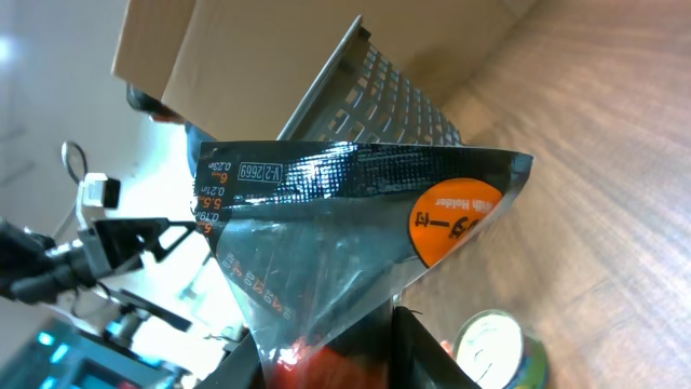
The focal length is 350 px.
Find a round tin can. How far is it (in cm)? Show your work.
Location: (500, 354)
Edge pixels: (454, 349), (544, 349)
Apparent span = 544 − 454 = 90 px
Real span ≈ 7.8 cm
Depth = focal length × real span ÷ apparent span = 350 × 7.8 ÷ 90 = 30.3 cm
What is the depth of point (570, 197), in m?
0.357
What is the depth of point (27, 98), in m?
2.271
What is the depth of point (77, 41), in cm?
202.1
